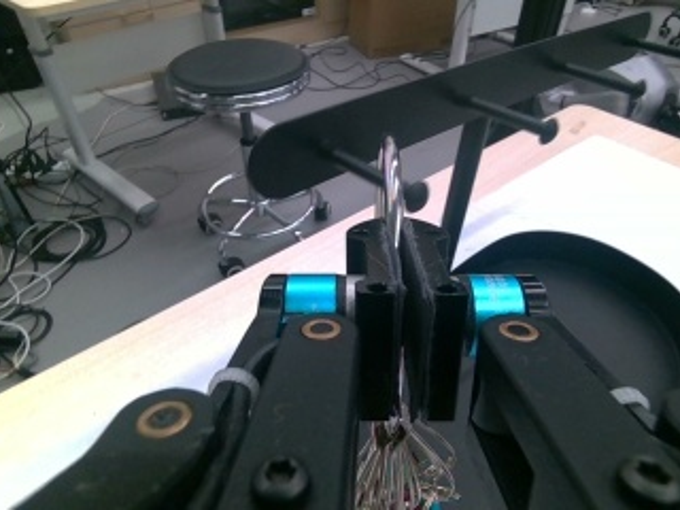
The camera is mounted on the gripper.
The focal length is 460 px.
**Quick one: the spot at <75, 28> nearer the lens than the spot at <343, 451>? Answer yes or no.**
no

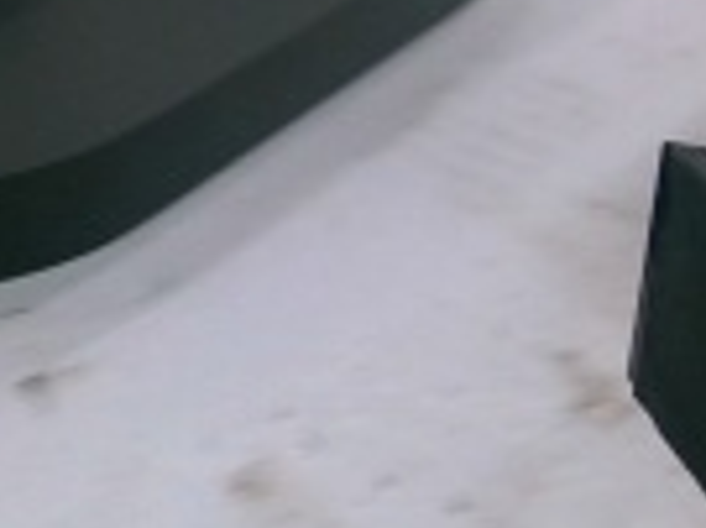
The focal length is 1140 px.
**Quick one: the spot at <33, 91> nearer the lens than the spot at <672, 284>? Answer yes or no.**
no

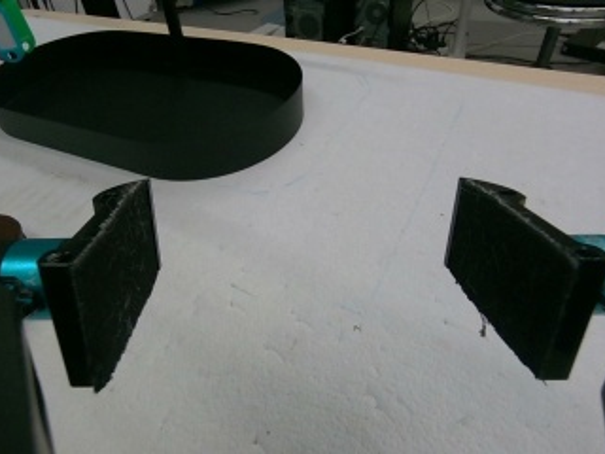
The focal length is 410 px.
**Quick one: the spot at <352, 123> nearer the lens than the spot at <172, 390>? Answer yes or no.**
no

